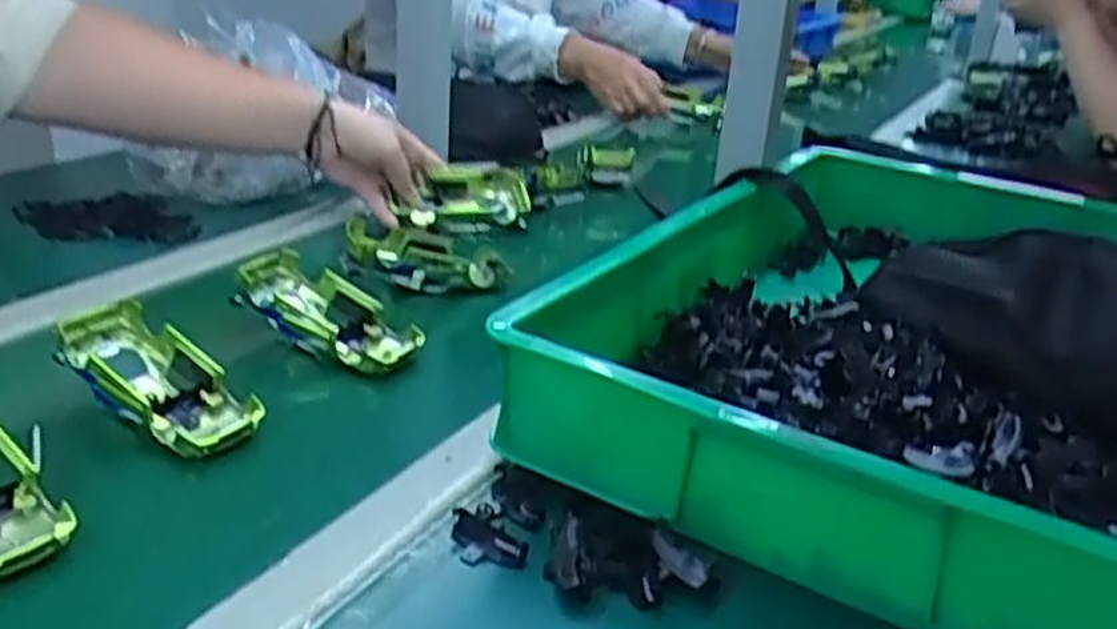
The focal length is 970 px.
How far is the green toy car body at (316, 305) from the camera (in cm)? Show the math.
Endpoints: (246, 261), (402, 365)
Physical span ≈ 12.7 cm
Span in the image = √((402 - 246)² + (365 - 261)²) = 187 px
Depth = focal length · physical span / span in the image = 970 · 12.7 / 187 = 65.9 cm
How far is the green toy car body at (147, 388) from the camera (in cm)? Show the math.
Endpoints: (76, 316), (237, 443)
Physical span ≈ 11.8 cm
Span in the image = √((237 - 76)² + (443 - 316)²) = 205 px
Depth = focal length · physical span / span in the image = 970 · 11.8 / 205 = 55.8 cm
